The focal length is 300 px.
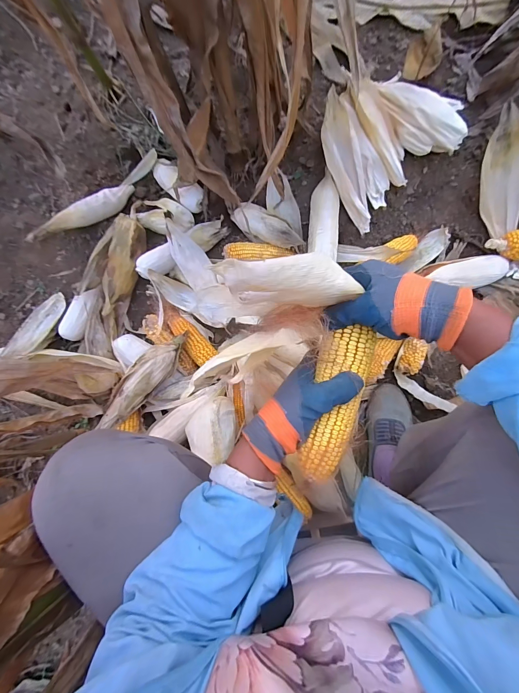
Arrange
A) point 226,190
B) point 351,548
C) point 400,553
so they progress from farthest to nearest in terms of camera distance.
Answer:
1. point 226,190
2. point 351,548
3. point 400,553

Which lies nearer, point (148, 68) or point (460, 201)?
point (148, 68)

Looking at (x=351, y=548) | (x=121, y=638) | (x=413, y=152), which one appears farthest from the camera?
(x=413, y=152)

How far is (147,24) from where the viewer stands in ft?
1.281

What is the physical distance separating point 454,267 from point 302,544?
60.5 cm

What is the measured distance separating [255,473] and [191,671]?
0.474 feet

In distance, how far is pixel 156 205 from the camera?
2.315 feet

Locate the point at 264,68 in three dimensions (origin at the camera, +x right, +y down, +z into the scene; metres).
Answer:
(0.008, -0.405, 0.440)

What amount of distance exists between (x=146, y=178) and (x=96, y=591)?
2.656ft

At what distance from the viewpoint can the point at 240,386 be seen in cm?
66.5

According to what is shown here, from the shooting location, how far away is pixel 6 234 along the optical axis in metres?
0.744

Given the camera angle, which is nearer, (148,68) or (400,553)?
(400,553)

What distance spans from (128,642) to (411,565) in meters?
0.278

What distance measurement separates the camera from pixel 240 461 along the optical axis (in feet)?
1.026

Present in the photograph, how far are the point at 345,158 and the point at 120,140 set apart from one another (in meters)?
0.540

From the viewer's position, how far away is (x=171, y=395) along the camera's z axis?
26.10 inches

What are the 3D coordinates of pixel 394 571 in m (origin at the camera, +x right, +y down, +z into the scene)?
(0.148, 0.246, 0.330)

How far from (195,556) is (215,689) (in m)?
0.100

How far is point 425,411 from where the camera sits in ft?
2.131

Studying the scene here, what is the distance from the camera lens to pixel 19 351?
703 mm

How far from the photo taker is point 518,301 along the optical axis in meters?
0.672

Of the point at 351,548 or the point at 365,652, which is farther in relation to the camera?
the point at 351,548

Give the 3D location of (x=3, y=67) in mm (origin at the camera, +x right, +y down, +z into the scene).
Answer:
(-695, -758, 821)
